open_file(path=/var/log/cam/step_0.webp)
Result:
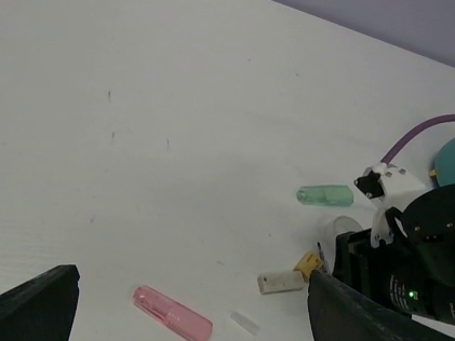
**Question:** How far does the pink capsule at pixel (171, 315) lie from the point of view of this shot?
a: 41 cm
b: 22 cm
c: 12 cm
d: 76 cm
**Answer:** a: 41 cm

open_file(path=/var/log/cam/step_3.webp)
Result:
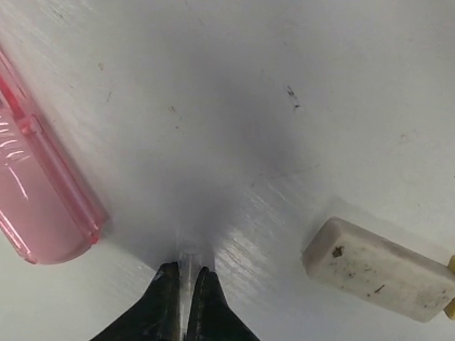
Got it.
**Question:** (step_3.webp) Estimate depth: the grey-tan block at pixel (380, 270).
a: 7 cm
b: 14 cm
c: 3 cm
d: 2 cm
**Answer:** b: 14 cm

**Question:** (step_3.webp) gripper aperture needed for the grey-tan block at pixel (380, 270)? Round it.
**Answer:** 2 cm

